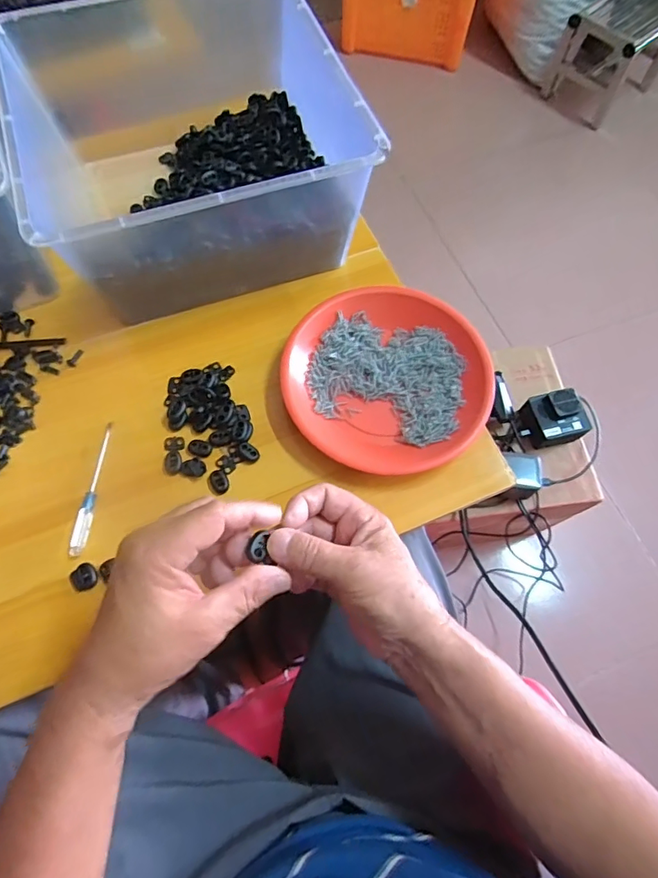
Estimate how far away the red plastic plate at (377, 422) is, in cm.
46.3
